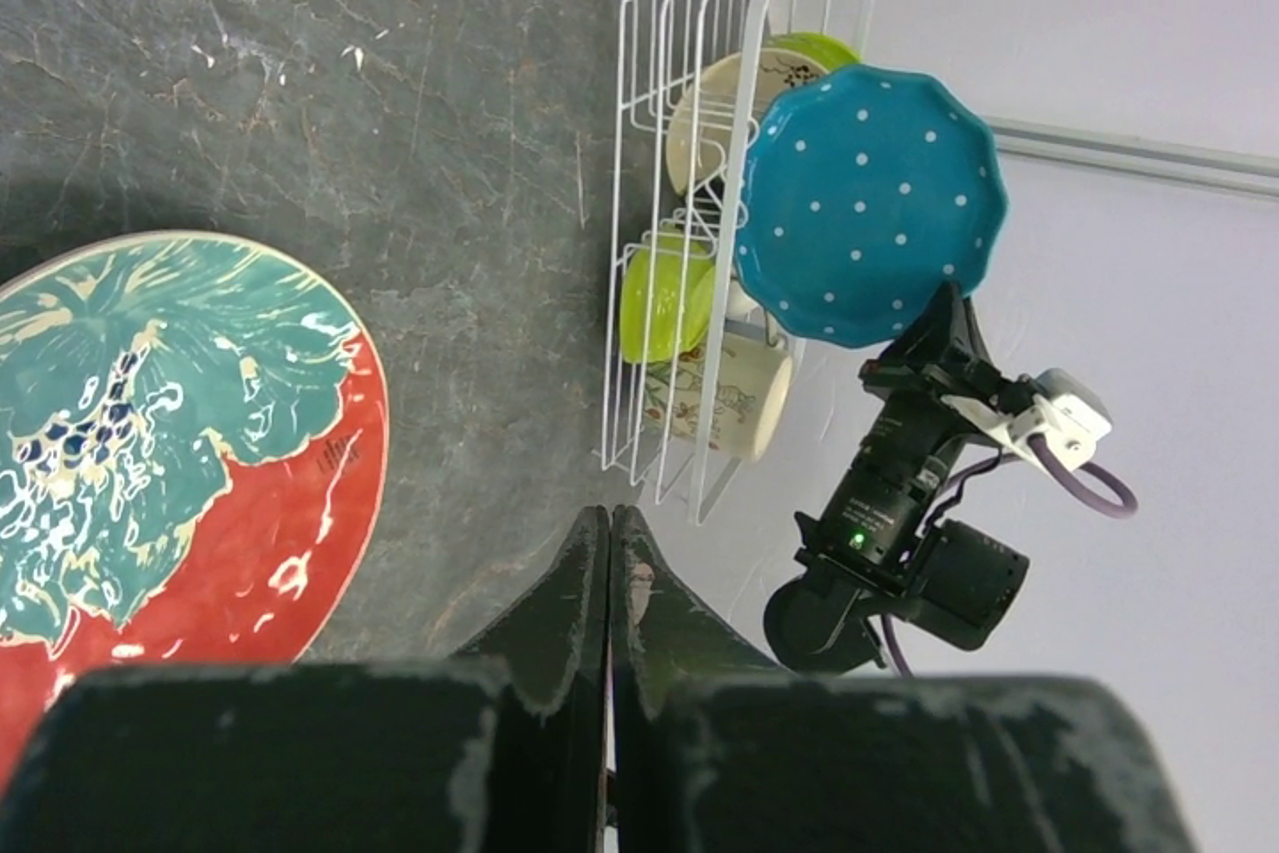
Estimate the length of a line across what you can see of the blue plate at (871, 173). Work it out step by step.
Actual size ≈ 19.2 cm
Edges: (849, 347), (895, 72)
Size in the image = √((895 - 849)² + (347 - 72)²) = 279 px
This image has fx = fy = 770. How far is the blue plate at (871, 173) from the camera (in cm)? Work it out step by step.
Depth = focal length · actual size / size in the image = 770 · 19.2 / 279 = 53.0 cm
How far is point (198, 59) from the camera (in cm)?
26.2
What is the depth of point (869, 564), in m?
0.480
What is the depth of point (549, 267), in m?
0.522
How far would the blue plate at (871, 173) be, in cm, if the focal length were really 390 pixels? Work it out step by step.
Depth = focal length · actual size / size in the image = 390 · 19.2 / 279 = 26.8 cm
